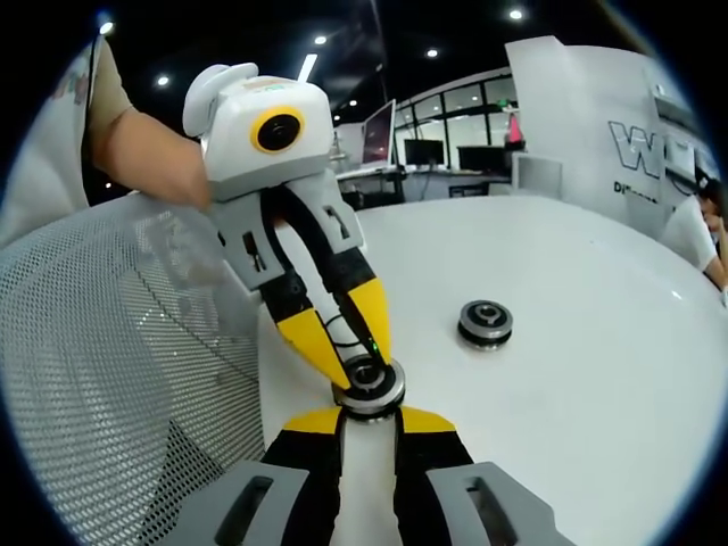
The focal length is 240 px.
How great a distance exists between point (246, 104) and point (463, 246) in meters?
0.327

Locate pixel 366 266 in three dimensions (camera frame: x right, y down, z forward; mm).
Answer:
(0, -12, 134)

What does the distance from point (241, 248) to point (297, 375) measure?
0.092 metres

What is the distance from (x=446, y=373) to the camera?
0.143m

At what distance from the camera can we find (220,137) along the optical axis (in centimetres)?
8.1

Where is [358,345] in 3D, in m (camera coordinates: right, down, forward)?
(-0.006, 0.042, 0.177)

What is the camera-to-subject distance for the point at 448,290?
0.232 metres

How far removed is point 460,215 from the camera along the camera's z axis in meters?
0.510

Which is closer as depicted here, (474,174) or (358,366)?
(358,366)

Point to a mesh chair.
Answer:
(115, 342)

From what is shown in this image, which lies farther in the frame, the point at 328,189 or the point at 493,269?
the point at 493,269

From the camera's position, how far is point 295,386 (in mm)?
146

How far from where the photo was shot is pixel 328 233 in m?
0.133

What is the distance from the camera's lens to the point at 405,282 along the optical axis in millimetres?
255

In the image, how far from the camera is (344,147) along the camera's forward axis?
158.41 inches

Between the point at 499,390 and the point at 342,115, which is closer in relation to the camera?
the point at 499,390

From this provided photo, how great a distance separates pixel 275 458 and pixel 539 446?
127mm

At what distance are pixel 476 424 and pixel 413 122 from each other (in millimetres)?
4831
